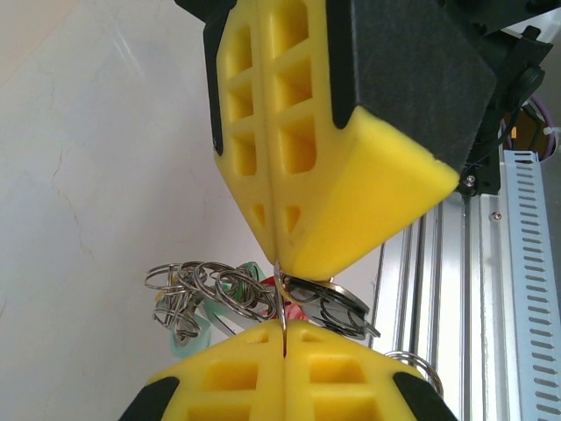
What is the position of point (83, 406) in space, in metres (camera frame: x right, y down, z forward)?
(-0.198, 0.197, 0.343)

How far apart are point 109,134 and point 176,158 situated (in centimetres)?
13.2

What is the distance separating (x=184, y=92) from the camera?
56.2 cm

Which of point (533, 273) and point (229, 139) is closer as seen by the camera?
point (229, 139)

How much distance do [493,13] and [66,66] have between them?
2.457ft

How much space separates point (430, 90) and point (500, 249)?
1.232ft

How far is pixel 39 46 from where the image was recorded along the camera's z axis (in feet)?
2.24

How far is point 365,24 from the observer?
5.6 cm

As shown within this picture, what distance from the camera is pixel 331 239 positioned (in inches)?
2.81

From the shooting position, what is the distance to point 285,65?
0.07m

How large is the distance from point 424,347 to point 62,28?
0.87 m

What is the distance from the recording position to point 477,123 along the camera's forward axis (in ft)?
0.26

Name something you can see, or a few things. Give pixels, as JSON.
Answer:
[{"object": "keyring", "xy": [337, 305]}]

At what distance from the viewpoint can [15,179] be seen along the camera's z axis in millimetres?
509

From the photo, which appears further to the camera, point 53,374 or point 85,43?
point 85,43

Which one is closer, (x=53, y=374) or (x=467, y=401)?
(x=467, y=401)

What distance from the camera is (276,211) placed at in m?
0.07

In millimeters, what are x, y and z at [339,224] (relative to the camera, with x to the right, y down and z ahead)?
(12, 3, 69)
